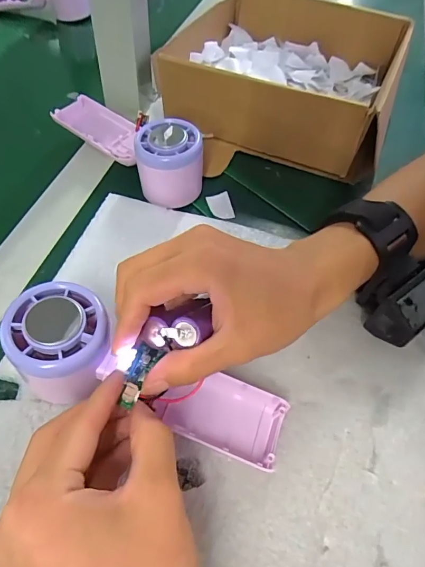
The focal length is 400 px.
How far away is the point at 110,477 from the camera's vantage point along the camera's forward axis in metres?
0.192

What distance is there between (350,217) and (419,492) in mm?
165

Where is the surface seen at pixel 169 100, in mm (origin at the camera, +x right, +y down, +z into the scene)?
(-43, -178, 392)

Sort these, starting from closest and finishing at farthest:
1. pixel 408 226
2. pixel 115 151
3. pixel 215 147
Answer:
pixel 408 226
pixel 115 151
pixel 215 147

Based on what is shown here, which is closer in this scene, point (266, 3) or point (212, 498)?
point (212, 498)

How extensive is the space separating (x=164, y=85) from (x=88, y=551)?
374mm

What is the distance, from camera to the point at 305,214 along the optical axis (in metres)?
0.361

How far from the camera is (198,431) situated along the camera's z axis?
0.749 ft

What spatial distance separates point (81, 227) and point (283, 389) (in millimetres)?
204

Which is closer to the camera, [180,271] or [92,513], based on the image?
[92,513]

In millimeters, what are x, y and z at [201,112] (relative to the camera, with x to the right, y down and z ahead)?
(-11, -165, 389)

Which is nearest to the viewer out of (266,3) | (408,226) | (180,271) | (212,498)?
(180,271)

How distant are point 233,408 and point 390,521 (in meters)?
0.100

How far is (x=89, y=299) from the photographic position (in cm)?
22.5

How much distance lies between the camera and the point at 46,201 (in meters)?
0.354

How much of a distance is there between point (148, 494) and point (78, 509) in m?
0.027

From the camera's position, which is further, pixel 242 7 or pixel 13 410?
pixel 242 7

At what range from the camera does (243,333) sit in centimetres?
20.2

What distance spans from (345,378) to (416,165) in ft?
0.595

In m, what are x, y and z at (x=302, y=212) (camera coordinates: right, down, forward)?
(0.080, -0.063, 0.362)

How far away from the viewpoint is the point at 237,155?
40.5 centimetres

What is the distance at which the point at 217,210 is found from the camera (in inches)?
14.08

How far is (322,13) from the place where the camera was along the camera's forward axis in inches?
18.83
